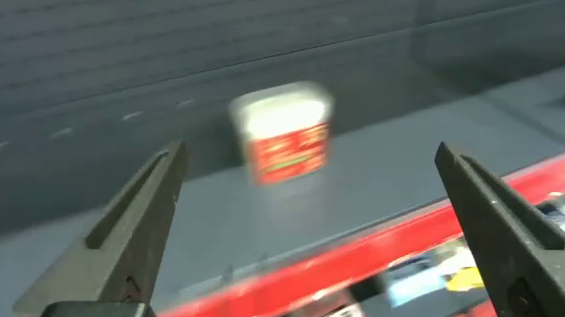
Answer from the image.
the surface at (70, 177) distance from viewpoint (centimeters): 42
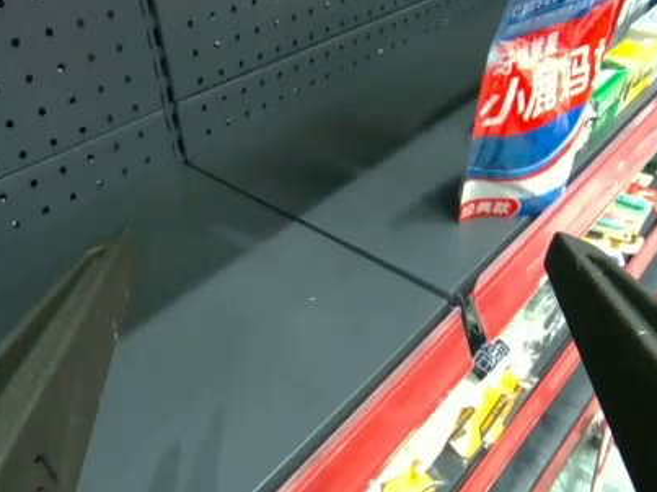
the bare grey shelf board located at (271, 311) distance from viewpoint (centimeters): 36
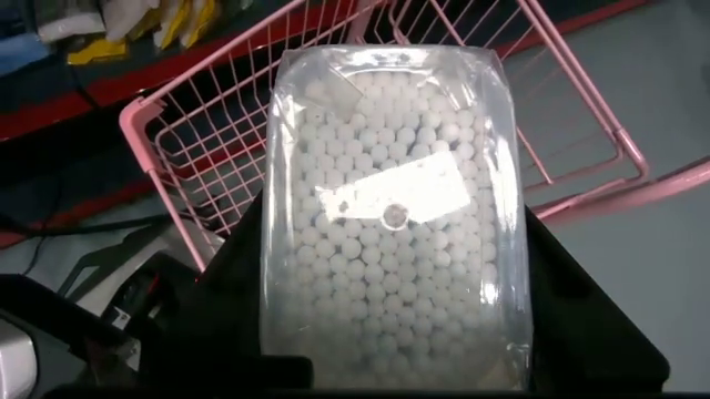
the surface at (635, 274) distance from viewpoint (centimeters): 108
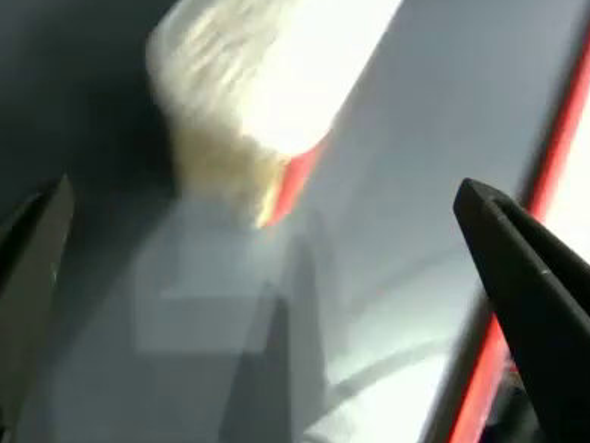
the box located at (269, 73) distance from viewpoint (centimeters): 16
